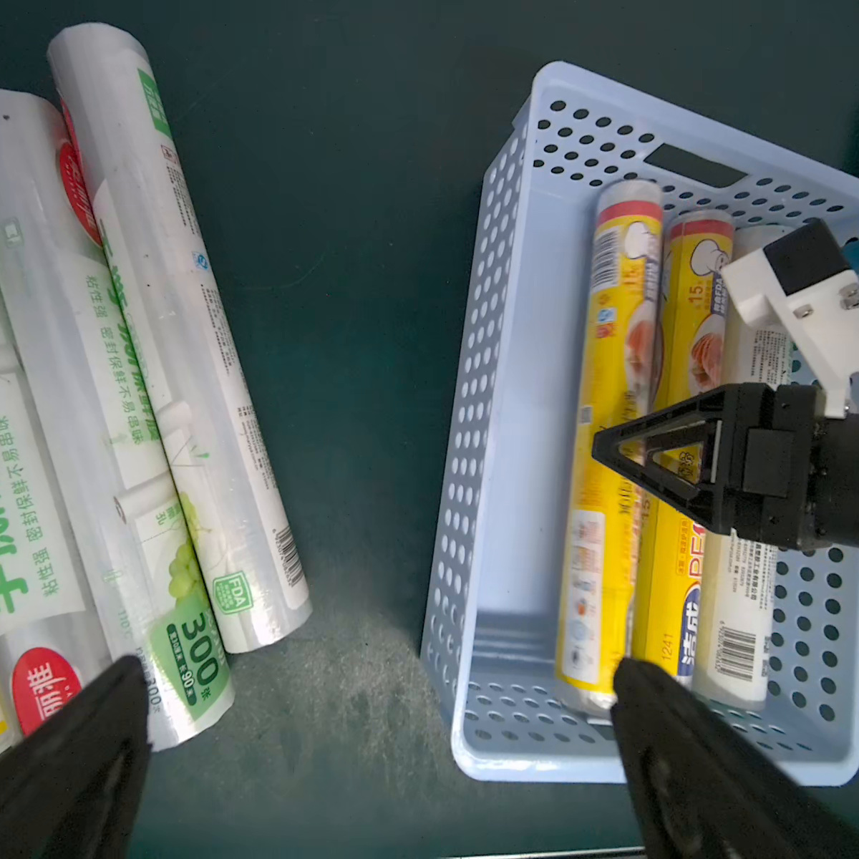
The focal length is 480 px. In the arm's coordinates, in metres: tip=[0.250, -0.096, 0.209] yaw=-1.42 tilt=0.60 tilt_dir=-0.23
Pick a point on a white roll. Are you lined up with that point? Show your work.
White roll: pixel (154, 245)
Where the gripper would land if lowered straight down: (309, 540)
Gap right in the picture ≈ -0.078 m
Gap up in the picture ≈ 0.142 m
Picture right, in the arm's axes = (cos(yaw), sin(yaw)) = (cos(-1.42), sin(-1.42)) = (0.150, -0.989)
Picture up, in the arm's axes = (-sin(yaw), cos(yaw)) = (0.989, 0.150)
Move = gap right × picture right + gap up × picture up = -0.078 × (0.150, -0.989) + 0.142 × (0.989, 0.150) = (0.129, 0.098) m
Target = tip + move = (0.250, -0.096) + (0.129, 0.098) = (0.379, 0.002) m
Distance to move = √(0.129² + 0.098²) = 0.162 m
Lined up (within 0.02 m)? 0.162 ≥ 0.02, so no
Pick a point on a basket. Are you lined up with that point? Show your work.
Basket: pixel (598, 132)
Where the gripper would land if lowered straight down: (309, 540)
Gap right in the picture ≈ 0.160 m
Gap up in the picture ≈ 0.221 m
Picture right, in the arm's axes = (cos(yaw), sin(yaw)) = (cos(-1.42), sin(-1.42)) = (0.150, -0.989)
Picture up, in the arm's axes = (-sin(yaw), cos(yaw)) = (0.989, 0.150)
Move = gap right × picture right + gap up × picture up = 0.160 × (0.150, -0.989) + 0.221 × (0.989, 0.150) = (0.243, -0.125) m
Target = tip + move = (0.250, -0.096) + (0.243, -0.125) = (0.493, -0.221) m
Distance to move = √(0.243² + (-0.125)²) = 0.273 m
Lined up (within 0.02 m)? 0.273 ≥ 0.02, so no
